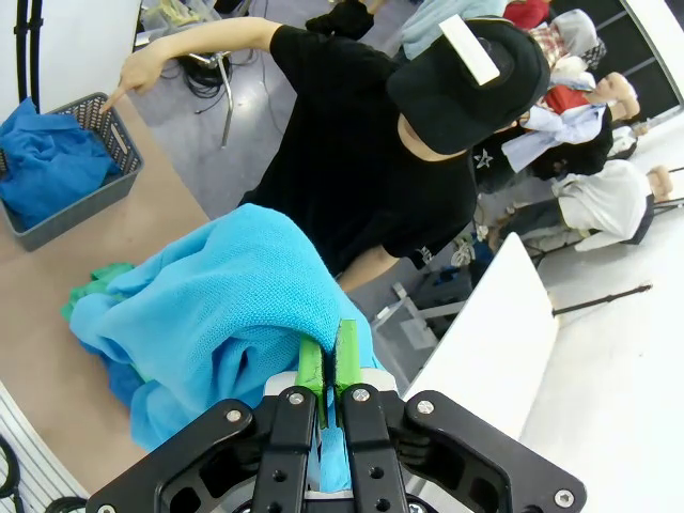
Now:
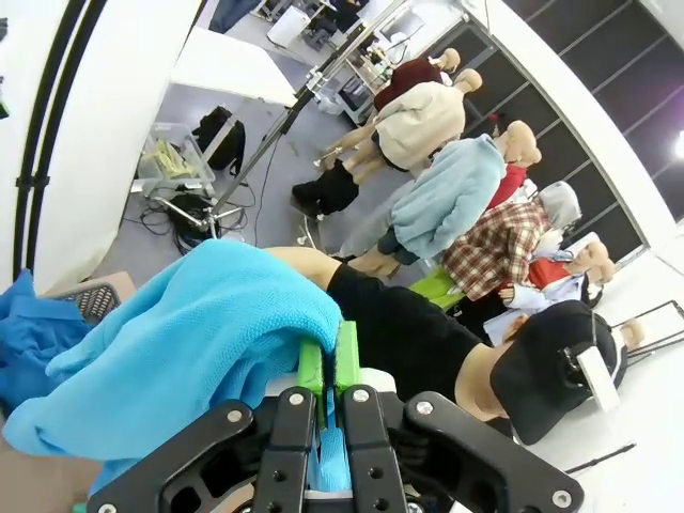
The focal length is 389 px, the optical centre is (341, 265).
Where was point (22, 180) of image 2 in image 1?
[19, 25]
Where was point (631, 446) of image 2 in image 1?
[647, 287]
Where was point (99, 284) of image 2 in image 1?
[94, 95]
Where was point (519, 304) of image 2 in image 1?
[536, 124]
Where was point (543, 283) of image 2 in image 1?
[561, 108]
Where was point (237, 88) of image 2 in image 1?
out of view
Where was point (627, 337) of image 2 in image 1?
[654, 183]
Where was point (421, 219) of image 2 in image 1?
[428, 35]
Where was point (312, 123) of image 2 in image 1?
out of view
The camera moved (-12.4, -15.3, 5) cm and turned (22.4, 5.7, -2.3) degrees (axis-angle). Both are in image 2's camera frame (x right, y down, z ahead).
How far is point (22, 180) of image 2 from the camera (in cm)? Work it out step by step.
In image 1: (19, 25)
Lens distortion: too large to triangulate
Depth ≈ 47.8 cm
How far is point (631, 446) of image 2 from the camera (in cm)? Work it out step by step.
In image 1: (647, 287)
Lens distortion: too large to triangulate
Depth ≈ 135.0 cm
